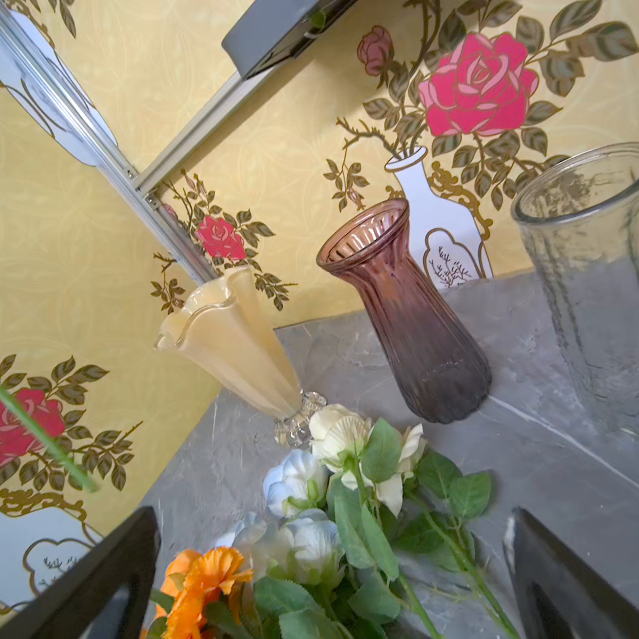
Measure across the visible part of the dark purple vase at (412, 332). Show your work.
Physical size ≈ 22.6 cm
Opposite edges: (354, 217), (456, 419)
Size in the image = √((456 - 354)² + (419 - 217)²) = 226 px
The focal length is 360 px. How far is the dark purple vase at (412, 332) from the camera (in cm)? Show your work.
Distance from the camera = focal length · physical size / size in the image = 360 · 22.6 / 226 = 36.0 cm
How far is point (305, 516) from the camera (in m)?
0.351
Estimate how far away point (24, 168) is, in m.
0.634
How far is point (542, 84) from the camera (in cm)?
40.4
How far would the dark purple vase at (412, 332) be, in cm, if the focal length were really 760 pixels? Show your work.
Distance from the camera = focal length · physical size / size in the image = 760 · 22.6 / 226 = 76.0 cm
